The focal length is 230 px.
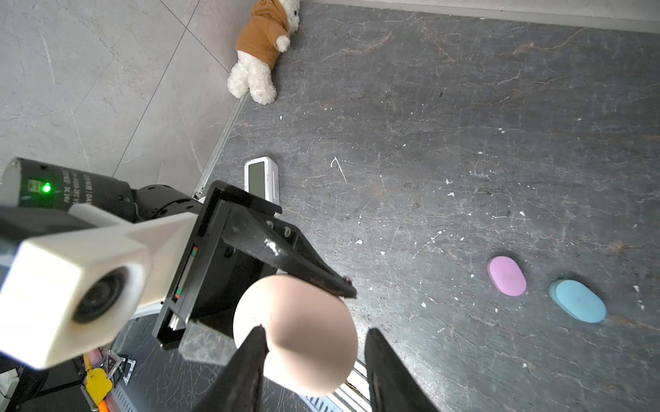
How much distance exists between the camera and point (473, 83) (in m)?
0.468

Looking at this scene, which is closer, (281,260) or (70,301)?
(70,301)

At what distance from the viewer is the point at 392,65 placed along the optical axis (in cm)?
54.0

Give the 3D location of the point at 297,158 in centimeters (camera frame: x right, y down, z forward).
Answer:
(-4.8, -11.5, 59.1)

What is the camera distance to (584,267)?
361 mm

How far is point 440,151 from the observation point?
0.467 meters

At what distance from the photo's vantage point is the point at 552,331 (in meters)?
0.361

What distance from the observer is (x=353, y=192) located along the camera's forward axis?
1.704 feet

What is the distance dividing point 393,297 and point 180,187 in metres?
0.675

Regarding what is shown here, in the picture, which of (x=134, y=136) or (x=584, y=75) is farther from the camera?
(x=134, y=136)

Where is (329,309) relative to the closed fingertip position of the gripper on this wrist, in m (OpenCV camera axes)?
(0.008, -0.004, 0.016)

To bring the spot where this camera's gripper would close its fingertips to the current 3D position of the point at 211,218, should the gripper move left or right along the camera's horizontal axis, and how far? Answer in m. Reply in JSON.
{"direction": "left", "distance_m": 0.065}

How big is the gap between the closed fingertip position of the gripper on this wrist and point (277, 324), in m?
0.021

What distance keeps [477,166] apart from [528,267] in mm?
182

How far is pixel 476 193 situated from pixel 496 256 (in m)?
0.111

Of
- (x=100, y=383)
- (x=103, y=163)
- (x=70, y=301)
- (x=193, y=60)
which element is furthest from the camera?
(x=100, y=383)

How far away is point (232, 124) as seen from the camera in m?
0.711

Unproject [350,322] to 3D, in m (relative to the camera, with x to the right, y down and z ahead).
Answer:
(0.017, 0.052, 0.112)

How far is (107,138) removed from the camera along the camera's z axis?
0.532 m

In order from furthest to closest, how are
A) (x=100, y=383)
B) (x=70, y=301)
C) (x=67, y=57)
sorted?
(x=100, y=383)
(x=67, y=57)
(x=70, y=301)

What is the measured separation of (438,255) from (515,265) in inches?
4.38

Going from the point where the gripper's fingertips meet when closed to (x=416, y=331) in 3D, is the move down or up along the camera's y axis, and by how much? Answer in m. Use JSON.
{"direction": "down", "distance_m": 0.166}

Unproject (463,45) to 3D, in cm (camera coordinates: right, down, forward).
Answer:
(31.3, -31.9, 48.8)

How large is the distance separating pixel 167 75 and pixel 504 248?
81.6cm

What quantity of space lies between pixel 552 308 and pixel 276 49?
2.546ft

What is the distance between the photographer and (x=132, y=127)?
1.850 ft

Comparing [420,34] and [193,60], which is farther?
[193,60]
